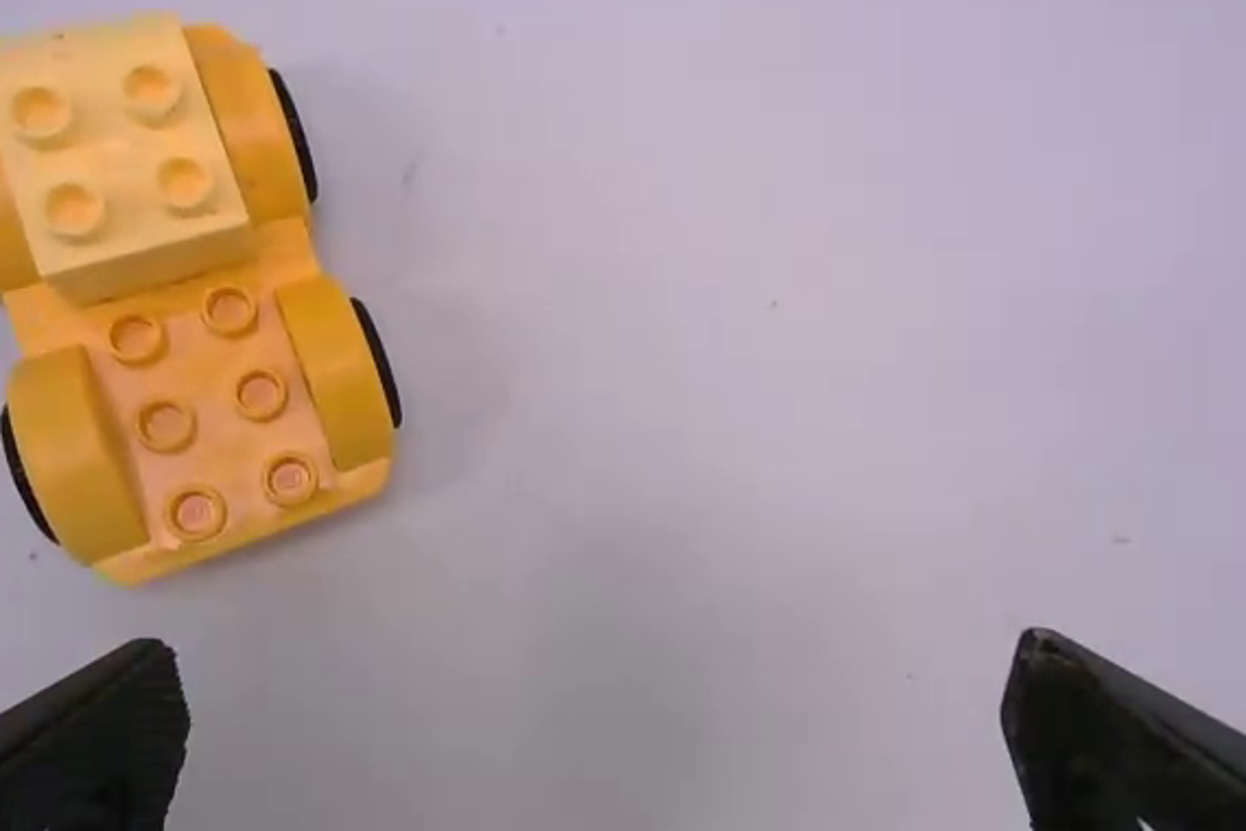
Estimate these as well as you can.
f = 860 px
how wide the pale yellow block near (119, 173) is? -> 3.1 cm
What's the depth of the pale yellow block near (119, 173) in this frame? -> Depth: 13.3 cm.
